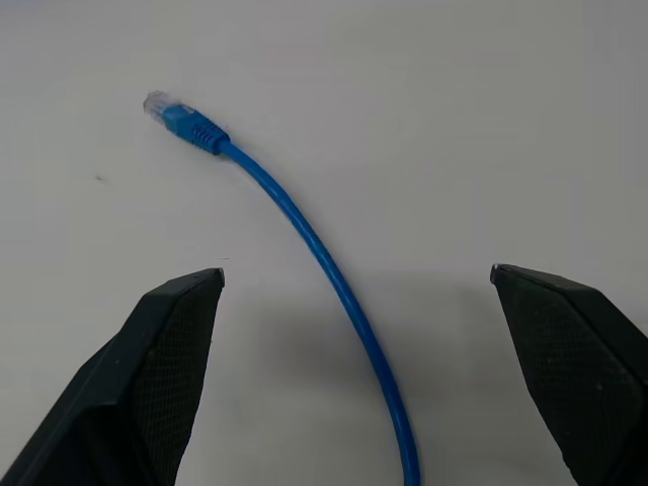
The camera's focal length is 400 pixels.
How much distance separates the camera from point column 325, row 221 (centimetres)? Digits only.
15.3
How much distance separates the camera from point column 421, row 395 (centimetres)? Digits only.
12.2
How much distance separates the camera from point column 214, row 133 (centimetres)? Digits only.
16.2
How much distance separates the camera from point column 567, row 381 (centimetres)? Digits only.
7.1
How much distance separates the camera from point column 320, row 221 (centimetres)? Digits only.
15.3
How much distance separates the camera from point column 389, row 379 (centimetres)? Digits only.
12.3
